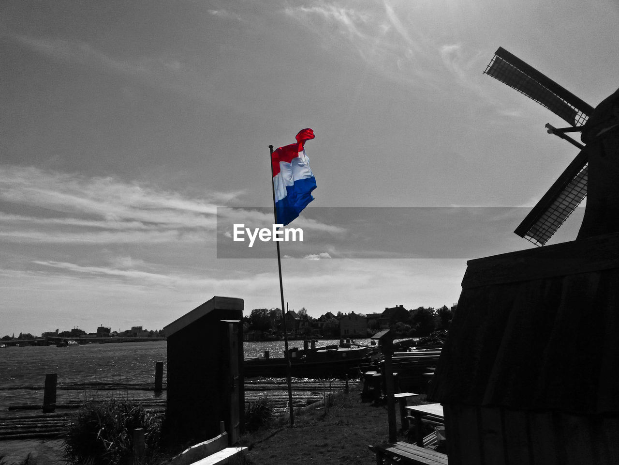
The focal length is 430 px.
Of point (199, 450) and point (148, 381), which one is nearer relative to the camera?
point (199, 450)

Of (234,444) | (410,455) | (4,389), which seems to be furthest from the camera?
(4,389)

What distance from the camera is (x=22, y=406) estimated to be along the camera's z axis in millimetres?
25594

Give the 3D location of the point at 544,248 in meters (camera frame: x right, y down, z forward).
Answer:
(2.50, 0.17, 4.56)

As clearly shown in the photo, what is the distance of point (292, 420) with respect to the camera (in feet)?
39.5

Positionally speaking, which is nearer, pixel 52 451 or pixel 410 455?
pixel 410 455

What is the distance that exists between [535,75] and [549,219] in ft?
11.6

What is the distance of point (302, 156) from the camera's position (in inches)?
555

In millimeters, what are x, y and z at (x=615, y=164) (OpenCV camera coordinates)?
(4077, -906, 5727)

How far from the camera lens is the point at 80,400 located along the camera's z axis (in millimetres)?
26984

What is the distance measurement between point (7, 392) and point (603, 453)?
146ft

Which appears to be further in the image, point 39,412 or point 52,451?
point 39,412

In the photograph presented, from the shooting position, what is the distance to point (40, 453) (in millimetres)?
13164

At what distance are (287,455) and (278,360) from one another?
119 feet

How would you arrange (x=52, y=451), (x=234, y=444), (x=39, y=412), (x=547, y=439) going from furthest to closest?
1. (x=39, y=412)
2. (x=52, y=451)
3. (x=234, y=444)
4. (x=547, y=439)

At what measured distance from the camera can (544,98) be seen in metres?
10.2

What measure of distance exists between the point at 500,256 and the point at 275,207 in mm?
9409

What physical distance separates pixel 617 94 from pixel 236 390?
10456 millimetres

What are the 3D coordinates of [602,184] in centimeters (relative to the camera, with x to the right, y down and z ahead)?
(396, -64, 580)

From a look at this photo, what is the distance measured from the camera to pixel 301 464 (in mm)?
8570

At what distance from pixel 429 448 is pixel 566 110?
784cm

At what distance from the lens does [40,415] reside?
68.9ft

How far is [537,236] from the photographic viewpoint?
31.3ft
